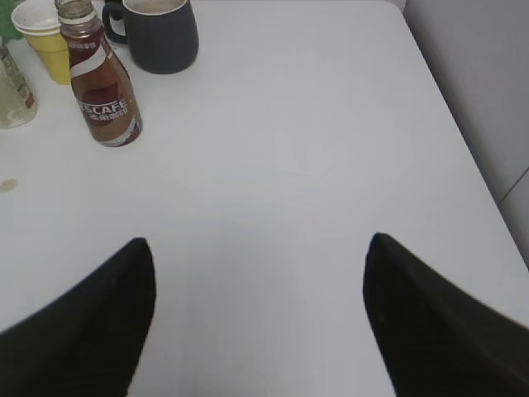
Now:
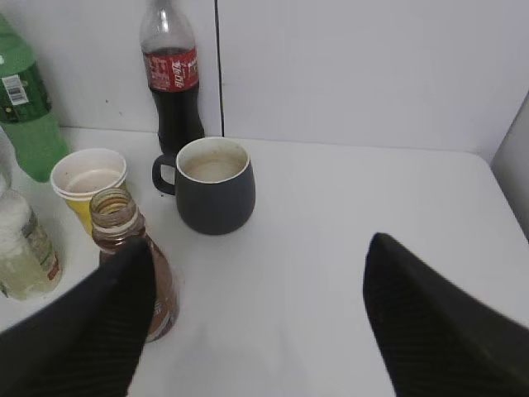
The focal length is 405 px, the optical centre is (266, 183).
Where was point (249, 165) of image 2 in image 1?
[188, 1]
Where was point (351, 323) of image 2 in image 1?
[283, 123]
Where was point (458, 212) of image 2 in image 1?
[372, 45]
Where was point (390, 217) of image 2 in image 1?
[316, 52]
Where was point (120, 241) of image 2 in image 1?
[83, 34]
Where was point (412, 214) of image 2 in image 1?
[334, 49]
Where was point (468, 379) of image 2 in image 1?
on the gripper
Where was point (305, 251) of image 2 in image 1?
[245, 80]
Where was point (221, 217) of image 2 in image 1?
[170, 53]
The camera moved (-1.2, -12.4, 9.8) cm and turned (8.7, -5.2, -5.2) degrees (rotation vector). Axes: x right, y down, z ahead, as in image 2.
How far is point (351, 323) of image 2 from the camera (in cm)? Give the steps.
In image 1: (283, 123)
Lens distortion: small
Corrected for the turn = (283, 123) rotated by (-8.7, 5.2, 5.2) degrees = (322, 188)
Disparity in y = 188 − 323 = -135 px
Pixels from centre = 188 − 183 = 5 px
Depth = (focal length × move down − pixels from centre × move ahead) ÷ disparity = (405 × (-12.4) − 5 × 9.8) ÷ (-135) = (-5022 − 49) ÷ (-135) = -5071 ÷ (-135) = 37.6 cm
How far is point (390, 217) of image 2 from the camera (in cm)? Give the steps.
In image 1: (316, 52)
Lens distortion: small
Corrected for the turn = (316, 52) rotated by (-8.7, 5.2, 5.2) degrees = (360, 122)
Disparity in y = 122 − 217 = -95 px
Pixels from centre = 122 − 183 = -61 px
Depth = (focal length × move down − pixels from centre × move ahead) ÷ disparity = (405 × (-12.4) − (-61) × 9.8) ÷ (-95) = (-5022 − (-597.8)) ÷ (-95) = -4424.2 ÷ (-95) = 46.6 cm
